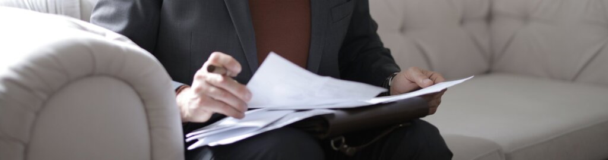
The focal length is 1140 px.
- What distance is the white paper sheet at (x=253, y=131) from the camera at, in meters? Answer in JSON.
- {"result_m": 1.754}
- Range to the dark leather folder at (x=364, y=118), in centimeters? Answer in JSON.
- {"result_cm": 180.2}
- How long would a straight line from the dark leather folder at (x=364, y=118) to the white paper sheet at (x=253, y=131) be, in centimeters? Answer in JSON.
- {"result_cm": 18.0}
